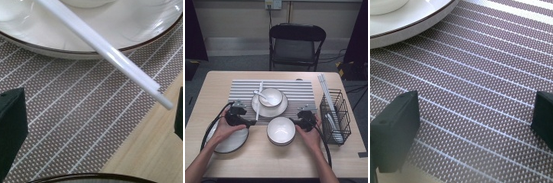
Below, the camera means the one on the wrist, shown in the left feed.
Depth of the plate at 144,26 from the viewer?
16 centimeters
Depth of pixel 83,28 from the viewer?
12 centimeters
Depth of the chopstick at 94,34 from the viewer?
12 centimeters
Depth of pixel 74,165 from the viewer?
12 centimeters
